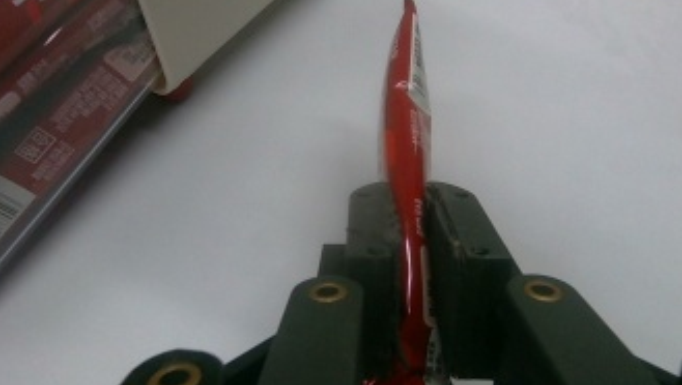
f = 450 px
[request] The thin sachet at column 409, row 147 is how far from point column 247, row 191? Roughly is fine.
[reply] 7 cm
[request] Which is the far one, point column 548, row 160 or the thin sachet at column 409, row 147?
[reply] point column 548, row 160
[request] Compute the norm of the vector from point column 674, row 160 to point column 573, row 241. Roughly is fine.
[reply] 7 cm
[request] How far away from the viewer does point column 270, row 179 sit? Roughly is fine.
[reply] 16 cm
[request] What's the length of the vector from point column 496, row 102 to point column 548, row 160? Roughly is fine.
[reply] 4 cm
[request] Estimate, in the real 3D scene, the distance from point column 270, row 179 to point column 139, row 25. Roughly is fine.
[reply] 6 cm
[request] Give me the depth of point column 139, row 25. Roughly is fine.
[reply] 14 cm
